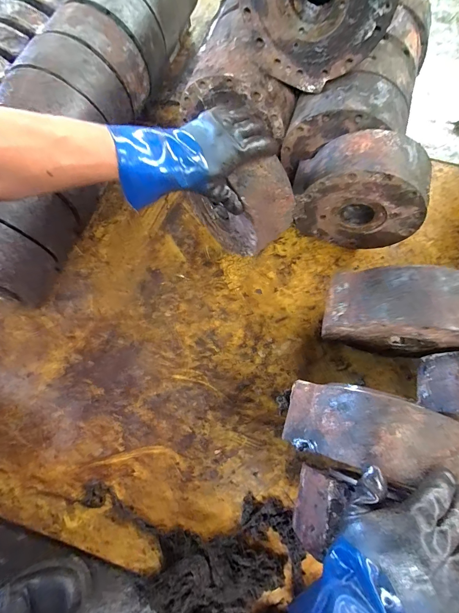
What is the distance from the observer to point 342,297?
0.48 metres

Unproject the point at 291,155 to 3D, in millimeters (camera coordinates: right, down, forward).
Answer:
(126, -304, 613)

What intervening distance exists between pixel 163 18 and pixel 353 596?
3.511ft

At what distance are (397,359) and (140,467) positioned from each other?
1.725 feet

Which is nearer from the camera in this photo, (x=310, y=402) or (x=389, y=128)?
(x=310, y=402)

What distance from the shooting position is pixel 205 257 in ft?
2.22

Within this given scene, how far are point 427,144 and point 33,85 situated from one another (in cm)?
84.3

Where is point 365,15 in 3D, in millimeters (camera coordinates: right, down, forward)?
(181, -387, 404)

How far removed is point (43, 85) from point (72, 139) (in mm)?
338

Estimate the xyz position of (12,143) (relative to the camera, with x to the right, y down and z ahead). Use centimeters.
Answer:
(-21.0, -15.7, 29.4)

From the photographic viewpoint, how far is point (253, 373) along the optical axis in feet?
1.95

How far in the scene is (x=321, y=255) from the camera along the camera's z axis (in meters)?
0.67

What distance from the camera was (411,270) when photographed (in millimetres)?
426

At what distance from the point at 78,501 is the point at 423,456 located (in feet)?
1.77

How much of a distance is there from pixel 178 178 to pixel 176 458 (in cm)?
47.0

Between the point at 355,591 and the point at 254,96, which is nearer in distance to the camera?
the point at 355,591

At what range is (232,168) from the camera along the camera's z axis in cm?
43.5

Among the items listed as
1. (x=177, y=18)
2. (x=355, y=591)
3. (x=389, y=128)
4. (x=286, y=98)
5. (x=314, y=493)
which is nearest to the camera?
(x=355, y=591)

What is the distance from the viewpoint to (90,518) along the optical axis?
0.52 metres

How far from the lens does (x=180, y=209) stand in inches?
27.89

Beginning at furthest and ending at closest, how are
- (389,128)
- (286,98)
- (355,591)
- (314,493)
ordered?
(286,98)
(389,128)
(314,493)
(355,591)

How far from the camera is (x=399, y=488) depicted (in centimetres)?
33.8
